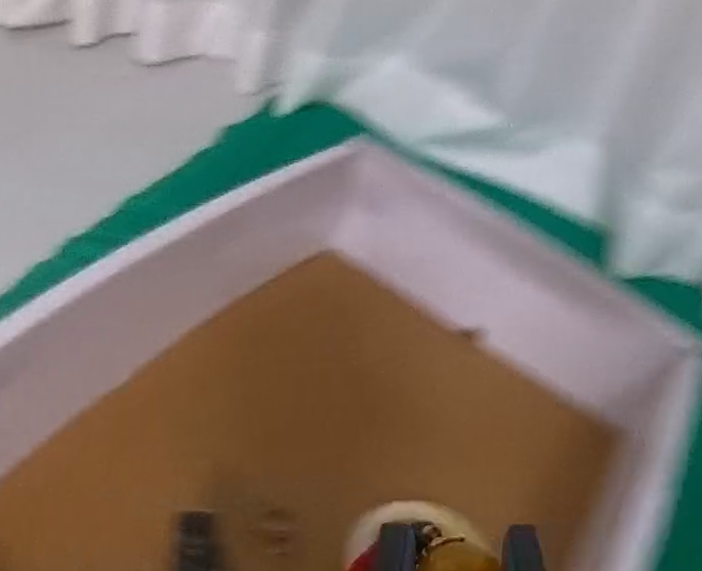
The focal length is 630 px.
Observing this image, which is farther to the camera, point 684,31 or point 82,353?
point 684,31

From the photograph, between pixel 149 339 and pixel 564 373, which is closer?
pixel 149 339

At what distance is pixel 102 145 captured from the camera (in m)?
0.611

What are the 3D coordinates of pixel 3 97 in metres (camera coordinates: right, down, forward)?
(-0.421, -0.237, 0.658)

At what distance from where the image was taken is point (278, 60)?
0.726 meters

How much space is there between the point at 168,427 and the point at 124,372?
4.7cm

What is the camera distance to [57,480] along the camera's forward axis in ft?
1.030

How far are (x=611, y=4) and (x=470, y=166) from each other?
24.0cm

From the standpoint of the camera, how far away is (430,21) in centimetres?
65.3

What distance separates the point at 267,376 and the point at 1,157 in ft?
1.285

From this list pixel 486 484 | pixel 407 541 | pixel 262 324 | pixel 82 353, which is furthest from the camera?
pixel 262 324

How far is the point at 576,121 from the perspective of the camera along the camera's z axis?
637 millimetres

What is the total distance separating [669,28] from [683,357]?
1.155 feet

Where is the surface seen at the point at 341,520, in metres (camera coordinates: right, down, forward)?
(-0.007, 0.130, 0.338)

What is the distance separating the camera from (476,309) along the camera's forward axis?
0.474m

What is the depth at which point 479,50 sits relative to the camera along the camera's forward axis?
0.639 m

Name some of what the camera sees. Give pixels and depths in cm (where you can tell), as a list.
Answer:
- brown floor (275, 422): 38.0 cm
- cream bangle (365, 544)

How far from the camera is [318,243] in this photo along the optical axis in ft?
1.664
